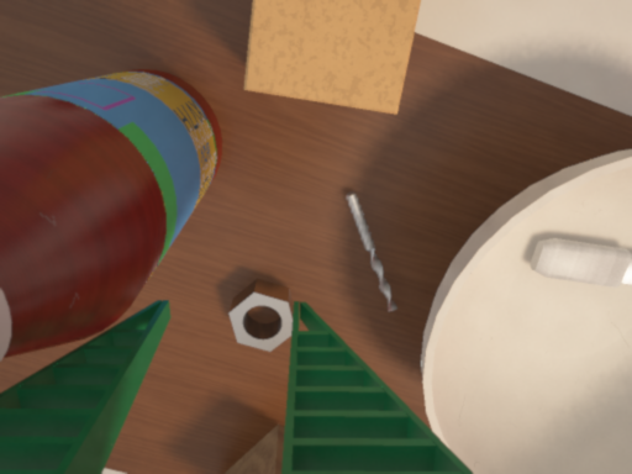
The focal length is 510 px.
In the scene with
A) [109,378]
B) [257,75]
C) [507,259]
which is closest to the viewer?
[109,378]

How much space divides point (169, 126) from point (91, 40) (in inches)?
2.91

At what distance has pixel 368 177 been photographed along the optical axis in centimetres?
21.0

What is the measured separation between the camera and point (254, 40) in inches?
5.79

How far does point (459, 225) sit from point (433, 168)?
2.8 cm

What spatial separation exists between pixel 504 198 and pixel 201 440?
0.611ft

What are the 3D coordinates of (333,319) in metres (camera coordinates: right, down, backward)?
(0.008, 0.037, -0.235)

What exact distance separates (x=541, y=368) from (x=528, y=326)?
2.4 centimetres

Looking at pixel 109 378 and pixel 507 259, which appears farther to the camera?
pixel 507 259

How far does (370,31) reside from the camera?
14.7 cm

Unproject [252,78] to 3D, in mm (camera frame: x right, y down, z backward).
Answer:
(-19, -47, -151)

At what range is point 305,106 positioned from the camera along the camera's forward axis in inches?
7.86

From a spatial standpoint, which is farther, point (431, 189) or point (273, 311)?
point (273, 311)

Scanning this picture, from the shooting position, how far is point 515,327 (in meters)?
0.233

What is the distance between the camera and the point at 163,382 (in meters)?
0.246

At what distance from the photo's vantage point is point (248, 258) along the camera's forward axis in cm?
22.3

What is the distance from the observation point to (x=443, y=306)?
0.566 feet
